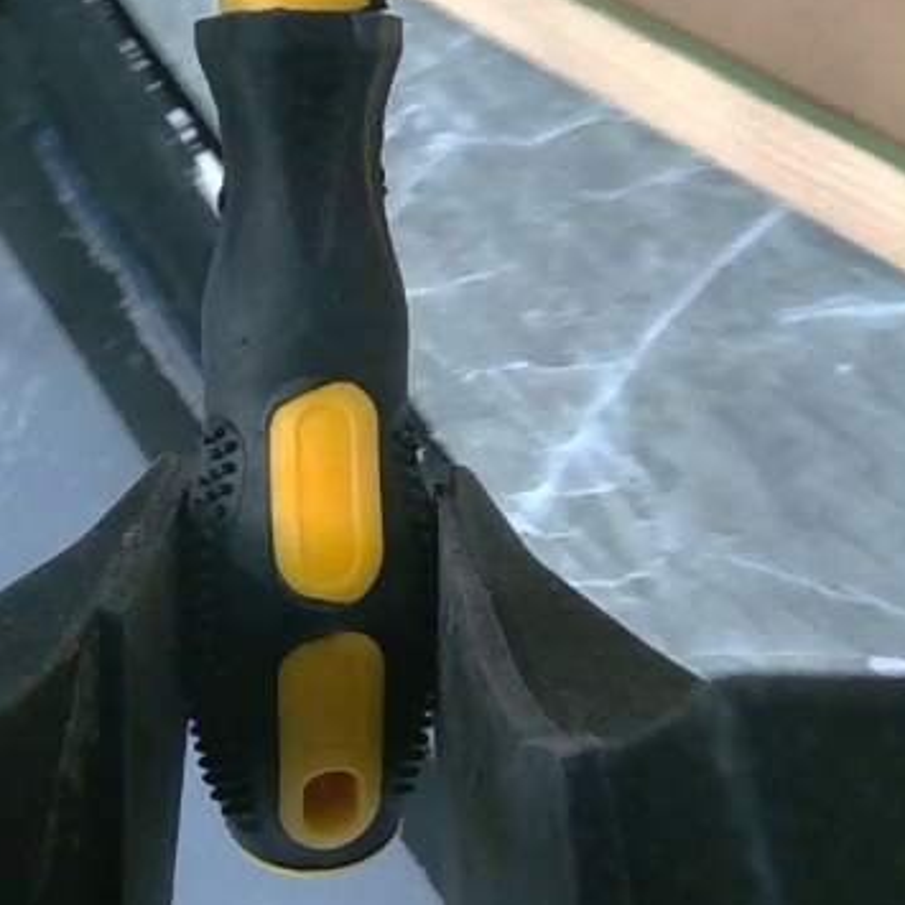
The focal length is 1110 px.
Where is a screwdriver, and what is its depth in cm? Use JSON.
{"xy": [296, 350], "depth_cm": 11.4}
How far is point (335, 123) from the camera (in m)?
0.111
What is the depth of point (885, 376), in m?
0.217
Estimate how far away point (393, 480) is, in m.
0.119
